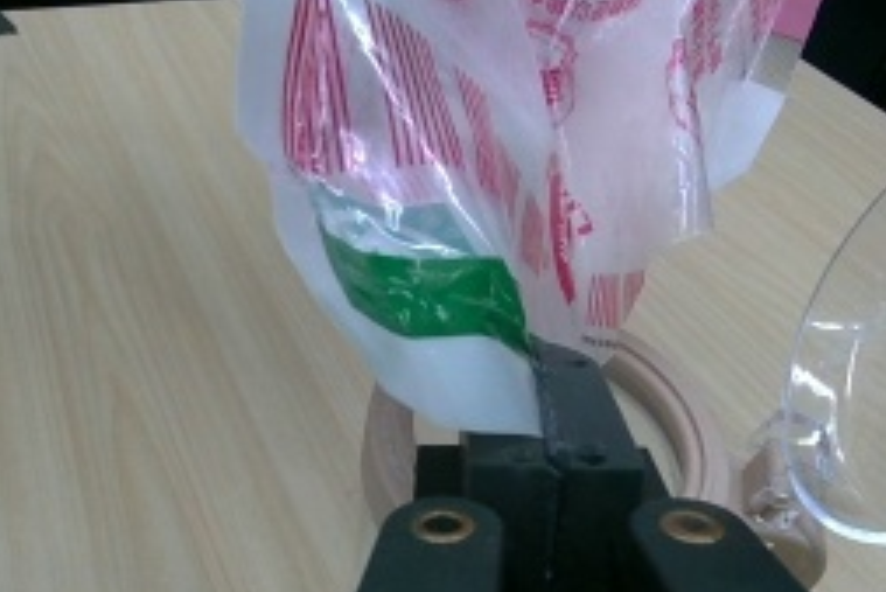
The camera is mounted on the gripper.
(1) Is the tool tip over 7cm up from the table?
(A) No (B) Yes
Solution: B
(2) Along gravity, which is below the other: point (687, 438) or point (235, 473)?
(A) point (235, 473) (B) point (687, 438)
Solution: A
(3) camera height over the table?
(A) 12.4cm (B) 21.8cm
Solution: B
